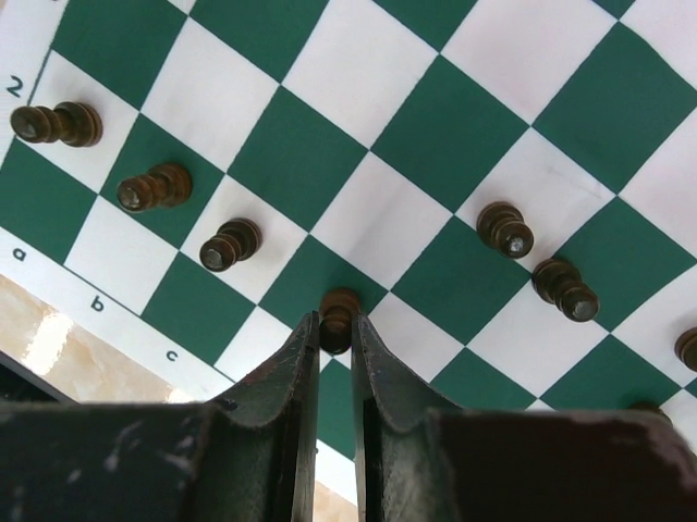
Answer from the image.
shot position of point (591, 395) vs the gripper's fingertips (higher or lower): lower
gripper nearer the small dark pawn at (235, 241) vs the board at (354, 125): the small dark pawn
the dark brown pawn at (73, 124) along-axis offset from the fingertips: 4.9 cm
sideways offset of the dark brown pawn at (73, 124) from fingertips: 9.0 cm to the left
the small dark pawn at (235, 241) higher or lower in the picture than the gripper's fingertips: higher
